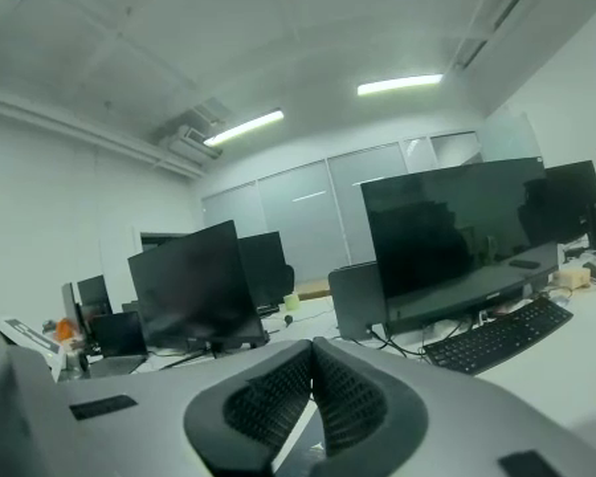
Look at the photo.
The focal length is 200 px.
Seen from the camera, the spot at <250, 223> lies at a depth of 3.7 metres.
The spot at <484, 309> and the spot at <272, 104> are 4.1 metres apart.
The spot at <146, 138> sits 3.1 metres from the camera.
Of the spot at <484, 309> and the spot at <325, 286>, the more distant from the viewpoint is the spot at <325, 286>.
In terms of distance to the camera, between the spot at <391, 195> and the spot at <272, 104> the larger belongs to the spot at <272, 104>.
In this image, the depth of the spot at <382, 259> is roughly 0.5 metres.
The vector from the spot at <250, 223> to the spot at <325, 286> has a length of 1.8 metres.
